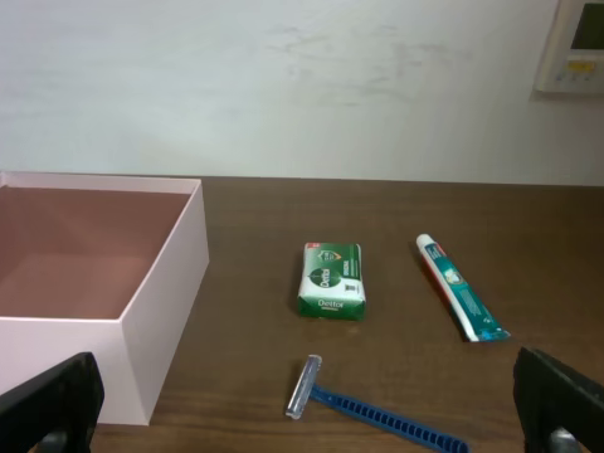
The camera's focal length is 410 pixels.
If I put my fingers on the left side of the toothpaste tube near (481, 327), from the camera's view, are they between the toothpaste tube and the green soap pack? Yes
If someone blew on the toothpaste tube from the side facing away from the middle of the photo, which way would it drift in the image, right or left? Left
